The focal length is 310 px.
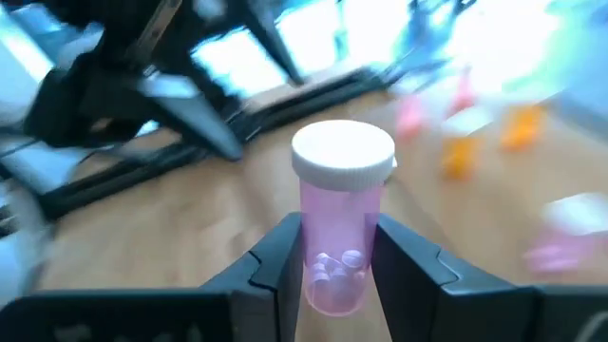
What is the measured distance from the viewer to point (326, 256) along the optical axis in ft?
0.31

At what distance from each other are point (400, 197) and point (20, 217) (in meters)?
0.62

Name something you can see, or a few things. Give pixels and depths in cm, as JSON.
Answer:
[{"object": "pink bottle", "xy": [340, 228], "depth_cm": 8.7}]

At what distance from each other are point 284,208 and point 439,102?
27.7 cm

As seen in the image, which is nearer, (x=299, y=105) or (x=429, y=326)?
(x=429, y=326)

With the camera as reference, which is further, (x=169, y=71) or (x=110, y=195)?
(x=110, y=195)

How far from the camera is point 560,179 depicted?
0.895 feet

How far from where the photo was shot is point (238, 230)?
48.7cm

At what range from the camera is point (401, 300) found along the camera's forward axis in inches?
3.03

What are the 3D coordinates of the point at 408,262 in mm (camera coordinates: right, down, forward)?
(23, 22, 72)

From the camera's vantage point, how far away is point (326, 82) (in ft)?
2.37

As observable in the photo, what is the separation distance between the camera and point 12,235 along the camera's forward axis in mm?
576

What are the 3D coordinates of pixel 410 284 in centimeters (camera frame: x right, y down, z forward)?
(2.3, 2.6, 7.1)

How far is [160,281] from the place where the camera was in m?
0.45

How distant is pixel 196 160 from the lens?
627mm

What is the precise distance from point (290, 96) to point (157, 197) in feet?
1.16

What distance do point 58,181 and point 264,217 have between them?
47.5 cm

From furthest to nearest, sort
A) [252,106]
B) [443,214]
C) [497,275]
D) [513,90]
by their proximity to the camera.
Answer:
[252,106], [513,90], [443,214], [497,275]
